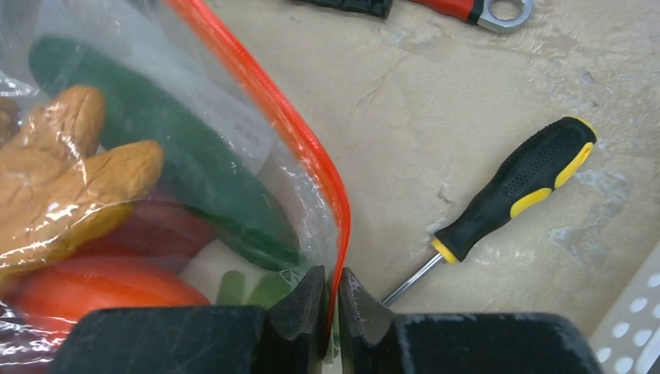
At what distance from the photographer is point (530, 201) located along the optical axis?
0.576 ft

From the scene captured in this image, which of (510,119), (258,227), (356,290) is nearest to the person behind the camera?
(356,290)

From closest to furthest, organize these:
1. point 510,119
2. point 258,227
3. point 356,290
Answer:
point 356,290
point 258,227
point 510,119

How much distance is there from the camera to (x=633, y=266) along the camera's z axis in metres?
0.18

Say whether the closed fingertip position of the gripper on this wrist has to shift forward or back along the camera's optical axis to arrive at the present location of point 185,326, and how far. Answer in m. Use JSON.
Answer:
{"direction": "back", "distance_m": 0.113}

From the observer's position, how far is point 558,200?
7.61 inches

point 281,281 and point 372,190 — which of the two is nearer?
point 281,281

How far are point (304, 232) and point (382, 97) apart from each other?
0.342ft

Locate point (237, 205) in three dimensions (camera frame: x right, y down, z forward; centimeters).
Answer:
(-5.3, 0.8, 18.4)

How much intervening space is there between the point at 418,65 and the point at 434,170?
0.07m

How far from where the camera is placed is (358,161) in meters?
0.22

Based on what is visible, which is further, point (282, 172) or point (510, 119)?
point (510, 119)

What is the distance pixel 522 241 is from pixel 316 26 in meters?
0.19

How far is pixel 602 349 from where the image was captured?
0.518 feet

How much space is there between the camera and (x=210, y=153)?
0.609ft

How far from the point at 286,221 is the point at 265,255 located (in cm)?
2.4

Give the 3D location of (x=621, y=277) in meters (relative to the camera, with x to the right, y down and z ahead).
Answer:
(0.156, 0.047, 0.182)

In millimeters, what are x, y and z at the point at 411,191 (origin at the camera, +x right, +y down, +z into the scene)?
(46, 0, 208)

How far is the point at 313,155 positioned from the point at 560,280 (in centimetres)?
15.4

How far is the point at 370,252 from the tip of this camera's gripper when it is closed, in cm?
6.5

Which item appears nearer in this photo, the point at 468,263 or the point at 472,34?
the point at 468,263

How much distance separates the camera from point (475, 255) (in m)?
0.20

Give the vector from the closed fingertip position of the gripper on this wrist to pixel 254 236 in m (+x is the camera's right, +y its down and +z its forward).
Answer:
(-0.042, -0.011, 0.038)

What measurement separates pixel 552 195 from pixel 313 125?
0.497 feet

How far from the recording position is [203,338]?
3.2 cm

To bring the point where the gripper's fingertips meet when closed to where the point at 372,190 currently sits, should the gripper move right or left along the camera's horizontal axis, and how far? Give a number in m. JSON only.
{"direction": "right", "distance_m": 0.025}

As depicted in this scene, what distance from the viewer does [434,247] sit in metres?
0.20
